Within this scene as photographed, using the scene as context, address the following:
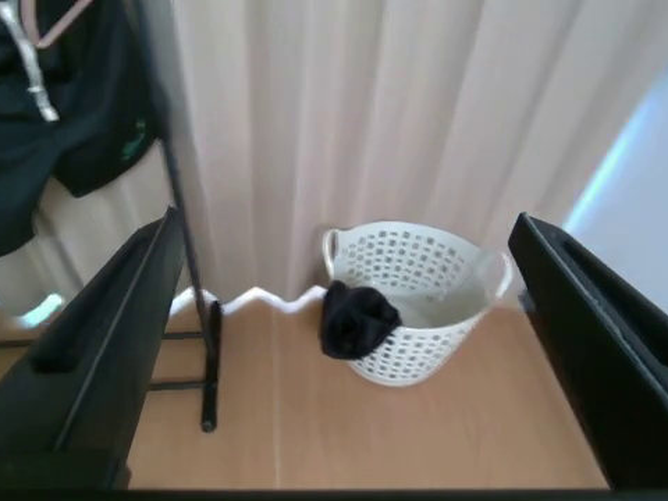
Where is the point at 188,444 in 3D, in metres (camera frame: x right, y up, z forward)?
(-0.373, -0.498, 1.150)

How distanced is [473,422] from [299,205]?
764mm

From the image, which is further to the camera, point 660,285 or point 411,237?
point 411,237

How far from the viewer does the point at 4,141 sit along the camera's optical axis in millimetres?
682

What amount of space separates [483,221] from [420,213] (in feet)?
0.586

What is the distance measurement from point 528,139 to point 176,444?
45.33 inches

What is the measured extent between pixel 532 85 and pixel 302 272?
78.6 centimetres

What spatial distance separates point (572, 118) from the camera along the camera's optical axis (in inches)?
42.05

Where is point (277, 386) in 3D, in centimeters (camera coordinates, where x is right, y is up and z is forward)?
(-16.0, -38.4, 128.4)

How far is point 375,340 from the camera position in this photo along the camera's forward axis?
1.055m

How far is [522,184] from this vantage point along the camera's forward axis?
120.6cm

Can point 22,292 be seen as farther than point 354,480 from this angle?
Yes

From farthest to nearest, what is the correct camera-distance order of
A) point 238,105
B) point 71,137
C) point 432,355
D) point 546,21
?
point 432,355 > point 238,105 > point 546,21 > point 71,137

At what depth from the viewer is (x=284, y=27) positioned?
2.850 ft

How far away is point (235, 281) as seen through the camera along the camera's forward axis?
55.01 inches

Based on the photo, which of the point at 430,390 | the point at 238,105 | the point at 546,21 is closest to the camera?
the point at 546,21

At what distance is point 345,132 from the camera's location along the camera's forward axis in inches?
42.08

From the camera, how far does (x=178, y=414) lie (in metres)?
1.201

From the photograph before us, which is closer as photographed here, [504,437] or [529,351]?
[504,437]

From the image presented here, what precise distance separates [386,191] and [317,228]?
0.728 feet

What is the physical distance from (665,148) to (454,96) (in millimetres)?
474

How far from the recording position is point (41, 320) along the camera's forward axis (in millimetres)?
1347

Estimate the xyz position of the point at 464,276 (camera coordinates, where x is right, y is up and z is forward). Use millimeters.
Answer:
(366, -72, 1303)
